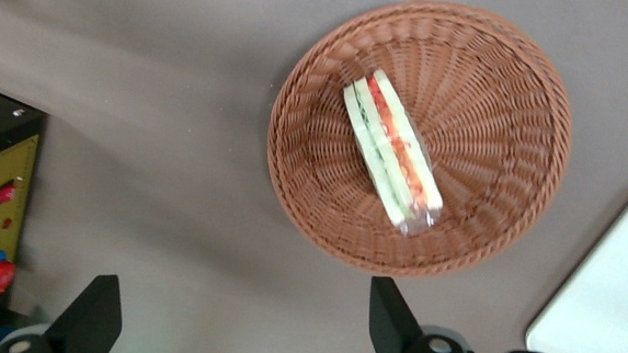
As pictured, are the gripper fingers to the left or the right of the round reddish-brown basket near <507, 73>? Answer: left
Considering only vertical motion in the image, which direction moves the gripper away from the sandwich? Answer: down
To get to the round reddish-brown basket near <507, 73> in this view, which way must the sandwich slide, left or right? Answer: right
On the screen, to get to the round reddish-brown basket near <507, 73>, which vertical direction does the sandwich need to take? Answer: up
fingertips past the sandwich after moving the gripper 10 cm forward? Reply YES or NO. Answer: NO
